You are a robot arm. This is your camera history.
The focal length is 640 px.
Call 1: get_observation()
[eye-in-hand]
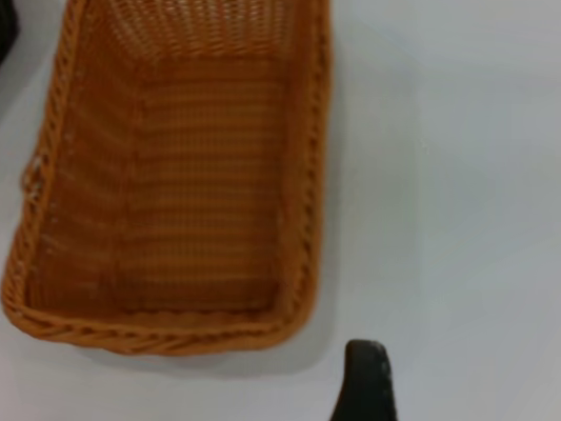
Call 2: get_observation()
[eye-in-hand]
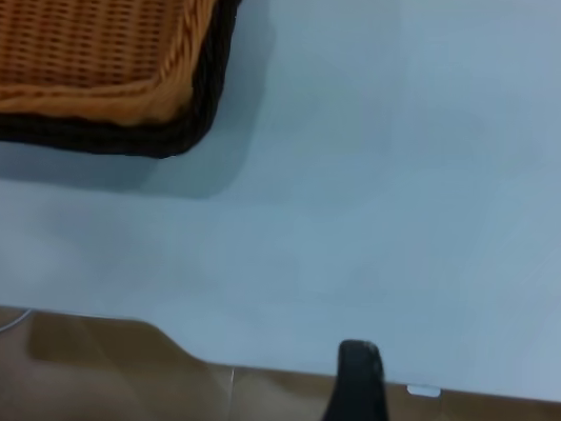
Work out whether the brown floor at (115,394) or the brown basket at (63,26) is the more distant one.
The brown floor
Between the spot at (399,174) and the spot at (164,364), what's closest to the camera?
The spot at (399,174)
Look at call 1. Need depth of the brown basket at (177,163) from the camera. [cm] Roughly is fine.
51 cm
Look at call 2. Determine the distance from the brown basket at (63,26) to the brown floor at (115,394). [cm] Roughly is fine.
75 cm
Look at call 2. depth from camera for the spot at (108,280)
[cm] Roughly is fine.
46 cm
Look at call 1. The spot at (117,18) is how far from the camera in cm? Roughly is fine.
52 cm
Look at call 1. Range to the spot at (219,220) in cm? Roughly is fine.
49 cm
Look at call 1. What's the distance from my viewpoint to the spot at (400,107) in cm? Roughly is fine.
50 cm
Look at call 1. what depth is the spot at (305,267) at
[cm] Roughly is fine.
39 cm
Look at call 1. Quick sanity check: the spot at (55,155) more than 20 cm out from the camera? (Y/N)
Y
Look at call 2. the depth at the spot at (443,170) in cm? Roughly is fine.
46 cm
